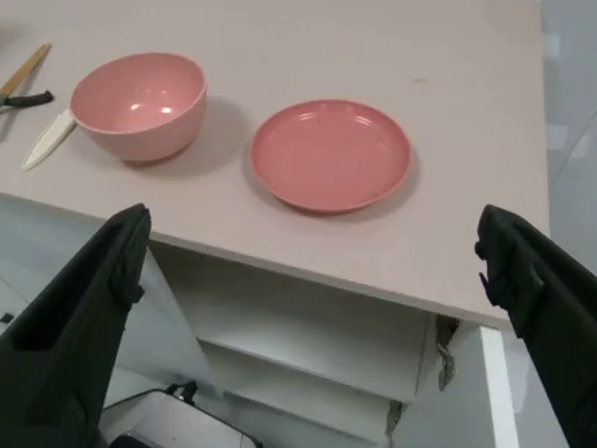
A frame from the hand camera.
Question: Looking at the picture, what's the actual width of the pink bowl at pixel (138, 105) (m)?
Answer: 0.144 m, roughly.

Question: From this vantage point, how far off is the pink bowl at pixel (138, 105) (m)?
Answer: Roughly 0.522 m from the viewpoint.

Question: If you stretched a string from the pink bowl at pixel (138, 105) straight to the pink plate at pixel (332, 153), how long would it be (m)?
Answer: Best guess: 0.238 m.

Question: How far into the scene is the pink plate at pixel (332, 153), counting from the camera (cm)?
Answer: About 48.4 cm.

